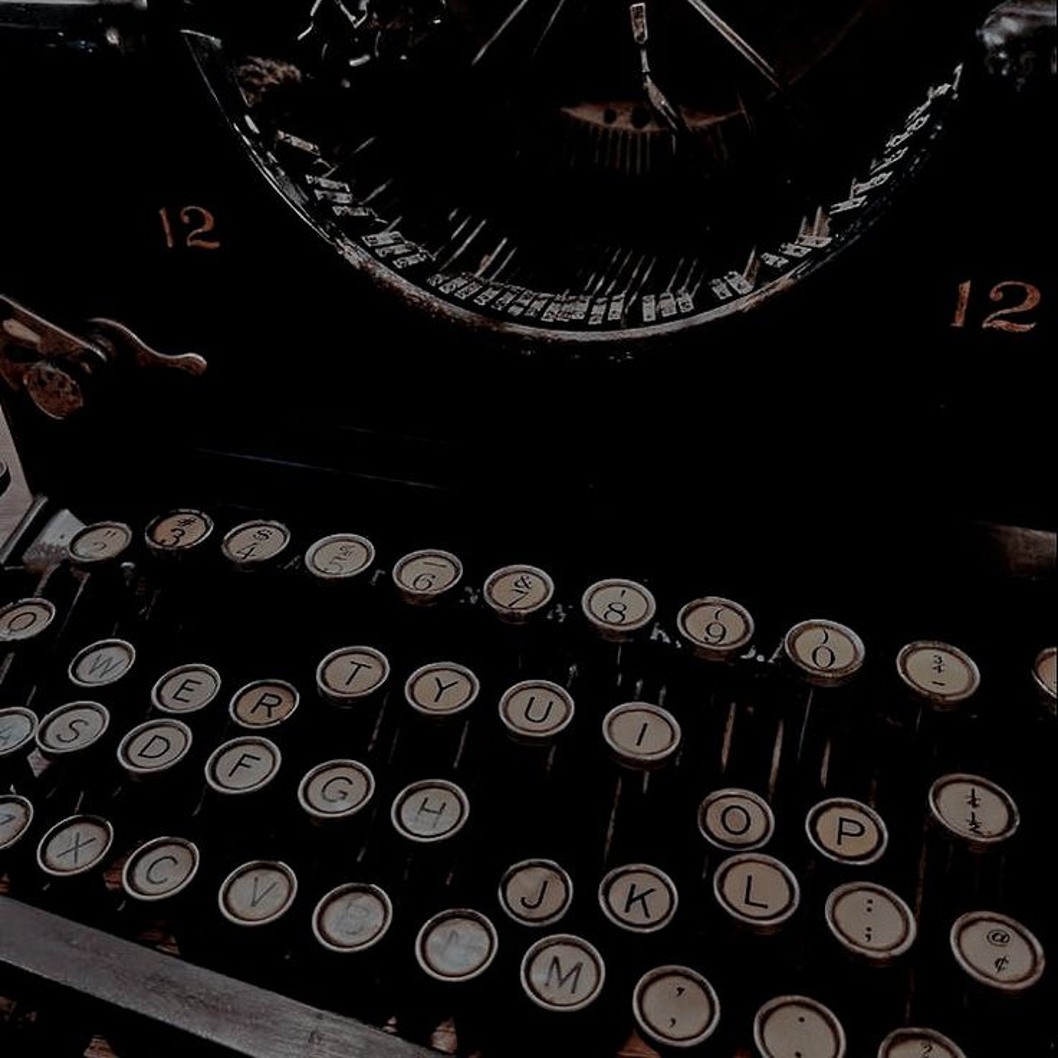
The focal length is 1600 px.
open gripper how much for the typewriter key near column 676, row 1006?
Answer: 13mm
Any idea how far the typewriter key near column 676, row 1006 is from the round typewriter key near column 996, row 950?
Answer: 47mm
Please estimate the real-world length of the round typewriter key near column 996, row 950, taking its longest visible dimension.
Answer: 15mm
